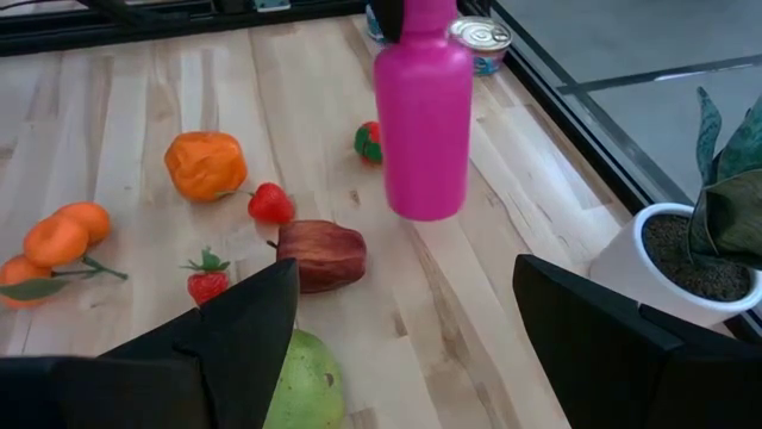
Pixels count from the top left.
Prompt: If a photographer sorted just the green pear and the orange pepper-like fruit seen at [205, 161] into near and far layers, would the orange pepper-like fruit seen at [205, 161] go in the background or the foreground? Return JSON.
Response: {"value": "the background"}

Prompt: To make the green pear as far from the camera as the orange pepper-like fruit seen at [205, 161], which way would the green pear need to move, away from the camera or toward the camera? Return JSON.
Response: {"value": "away from the camera"}

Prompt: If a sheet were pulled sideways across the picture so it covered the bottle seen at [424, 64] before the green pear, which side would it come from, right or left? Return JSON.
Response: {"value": "right"}

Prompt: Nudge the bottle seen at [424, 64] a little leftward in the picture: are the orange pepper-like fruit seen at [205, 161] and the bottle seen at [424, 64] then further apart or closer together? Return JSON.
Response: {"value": "closer together"}

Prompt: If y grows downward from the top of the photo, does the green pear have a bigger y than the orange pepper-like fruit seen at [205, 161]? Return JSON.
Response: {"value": "yes"}

